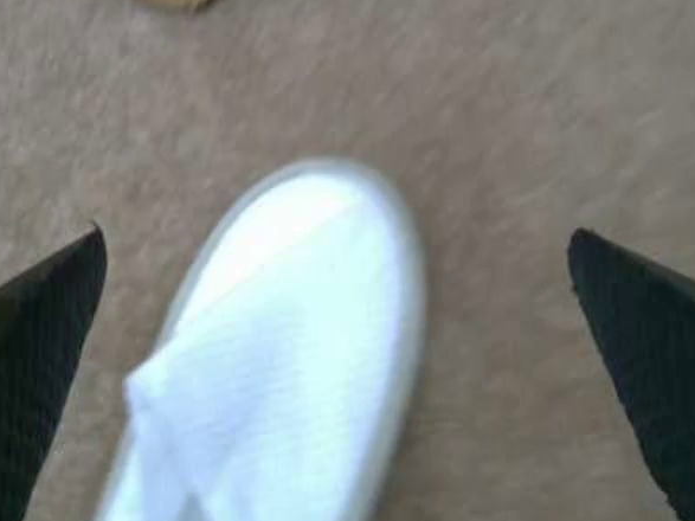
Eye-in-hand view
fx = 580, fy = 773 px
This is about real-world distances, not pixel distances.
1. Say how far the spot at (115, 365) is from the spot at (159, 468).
approx. 6.3 cm
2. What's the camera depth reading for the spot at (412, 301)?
approx. 27.2 cm
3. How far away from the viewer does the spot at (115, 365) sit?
approx. 27.8 cm
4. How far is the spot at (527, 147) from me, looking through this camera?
approx. 31.1 cm
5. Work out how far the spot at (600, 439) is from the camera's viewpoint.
approx. 24.7 cm
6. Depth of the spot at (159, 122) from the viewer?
approx. 34.3 cm
